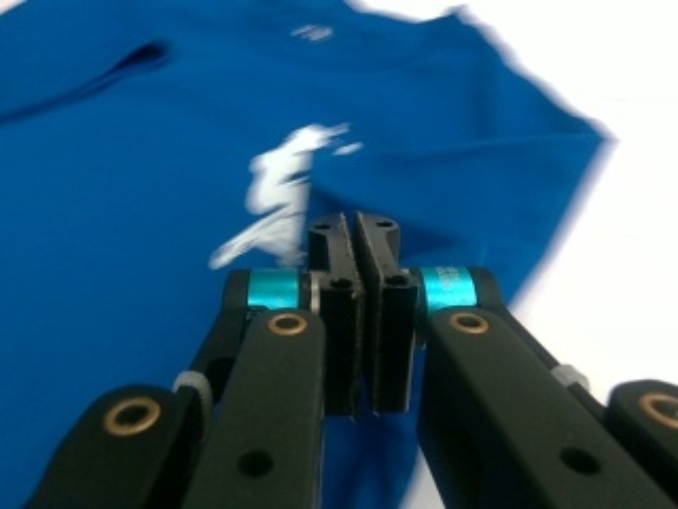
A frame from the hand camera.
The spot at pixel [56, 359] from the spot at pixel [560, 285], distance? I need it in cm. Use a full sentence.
The distance from the spot at pixel [56, 359] to the spot at pixel [560, 285] is 17.2 cm.
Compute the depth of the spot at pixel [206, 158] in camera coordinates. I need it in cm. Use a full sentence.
The camera is separated from the spot at pixel [206, 158] by 19.1 cm.
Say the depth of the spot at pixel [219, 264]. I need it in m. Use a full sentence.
From where the picture was taken, the spot at pixel [219, 264] is about 0.164 m away.
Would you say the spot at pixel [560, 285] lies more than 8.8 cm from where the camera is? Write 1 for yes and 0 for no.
1
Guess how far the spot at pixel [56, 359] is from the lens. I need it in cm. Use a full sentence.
From the lens, the spot at pixel [56, 359] is about 14.7 cm away.
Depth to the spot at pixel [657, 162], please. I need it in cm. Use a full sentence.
The distance from the camera to the spot at pixel [657, 162] is 18.8 cm.
